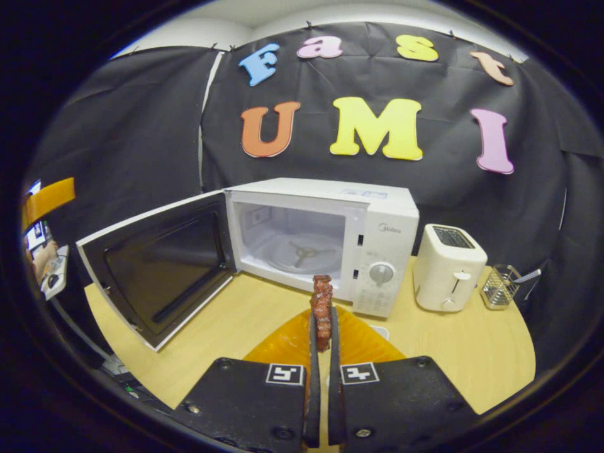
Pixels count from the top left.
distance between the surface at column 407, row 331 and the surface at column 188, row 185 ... 1.158m.
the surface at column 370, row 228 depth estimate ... 0.283m.
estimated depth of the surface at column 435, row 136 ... 0.554m.
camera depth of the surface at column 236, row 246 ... 0.473m.
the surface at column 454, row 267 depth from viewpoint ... 0.299m.
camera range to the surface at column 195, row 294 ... 0.347m.
